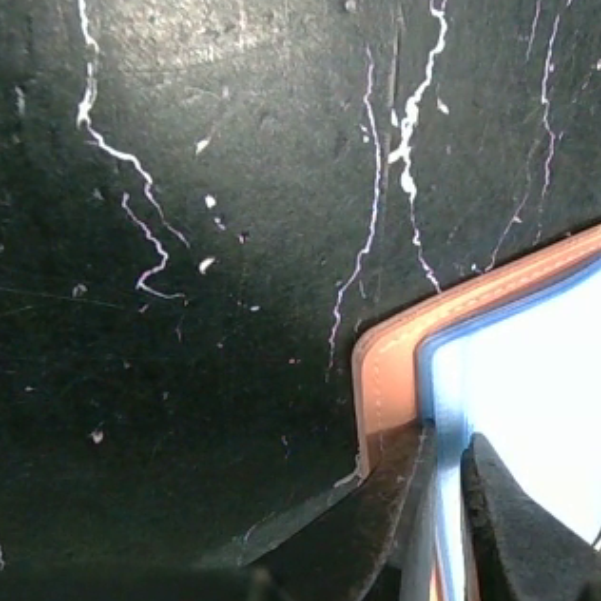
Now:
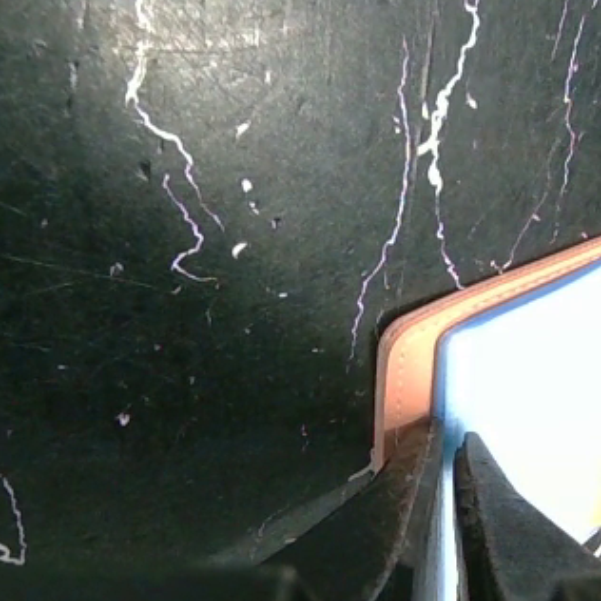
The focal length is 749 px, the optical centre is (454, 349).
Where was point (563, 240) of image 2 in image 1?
[547, 239]
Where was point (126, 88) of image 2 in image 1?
[77, 110]
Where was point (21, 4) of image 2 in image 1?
out of view
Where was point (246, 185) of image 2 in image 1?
[209, 201]
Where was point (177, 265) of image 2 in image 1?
[143, 283]
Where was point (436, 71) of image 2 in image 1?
[404, 78]
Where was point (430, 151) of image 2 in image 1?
[402, 158]
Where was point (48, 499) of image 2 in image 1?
[24, 517]
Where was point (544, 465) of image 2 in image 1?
[535, 465]
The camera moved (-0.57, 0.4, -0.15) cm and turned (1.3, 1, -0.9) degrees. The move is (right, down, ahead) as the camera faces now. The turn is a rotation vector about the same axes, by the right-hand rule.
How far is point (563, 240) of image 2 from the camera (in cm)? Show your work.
Match in image 1: (547, 239)
Lens distortion: small
With the camera's turn undone = (547, 239) rotated by (-1.3, -1, 0.9) degrees = (535, 258)
Parallax in x = 535 - 563 = -28 px
Pixels from centre = 535 - 454 = 81 px
Depth = (focal length * move right - pixels from centre * move ahead) / parallax = (749 * (-0.57) - 81 * (-0.15)) / (-28) = (-426.93 - (-12.15)) / (-28) = -414.78 / (-28) = 14.8 cm
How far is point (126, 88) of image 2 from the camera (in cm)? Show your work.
Match in image 1: (77, 110)
Lens distortion: small
With the camera's turn undone = (77, 110) rotated by (-1.3, -1, 0.9) degrees = (67, 121)
Parallax in x = 67 - 126 = -59 px
Pixels from centre = 67 - 454 = -387 px
Depth = (focal length * move right - pixels from centre * move ahead) / parallax = (749 * (-0.57) - (-387) * (-0.15)) / (-59) = (-426.93 - 58.05) / (-59) = -484.98 / (-59) = 8.2 cm
